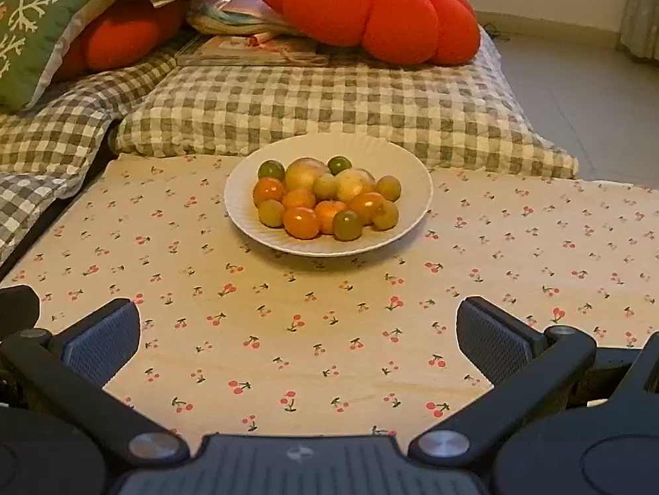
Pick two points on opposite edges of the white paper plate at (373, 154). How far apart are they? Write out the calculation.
True size ~ 21.2 cm
Opposite edges: (223, 195), (431, 195)
Apparent size = 431 - 223 = 208 px
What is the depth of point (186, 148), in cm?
64.4
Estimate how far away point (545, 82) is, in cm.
178.6
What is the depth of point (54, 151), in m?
0.596
